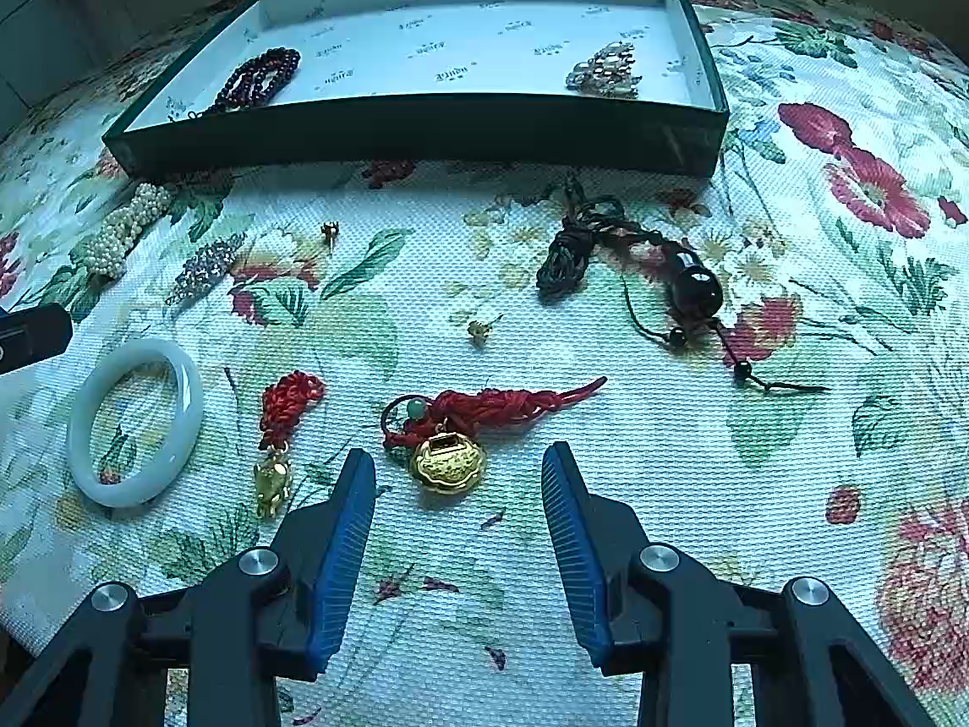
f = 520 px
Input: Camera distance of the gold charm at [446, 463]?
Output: Its depth is about 140 millimeters.
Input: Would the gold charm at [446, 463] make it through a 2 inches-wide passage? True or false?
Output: true
